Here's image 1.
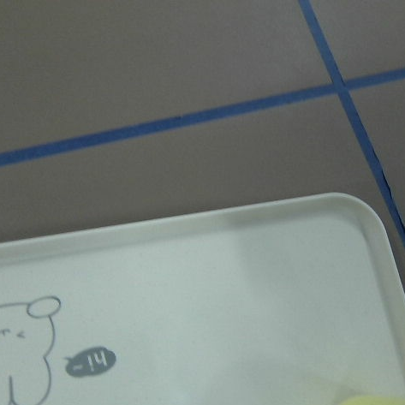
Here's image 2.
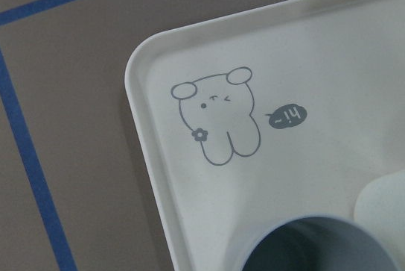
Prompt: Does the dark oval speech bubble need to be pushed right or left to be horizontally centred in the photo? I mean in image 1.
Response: right

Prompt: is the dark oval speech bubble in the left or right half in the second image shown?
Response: right

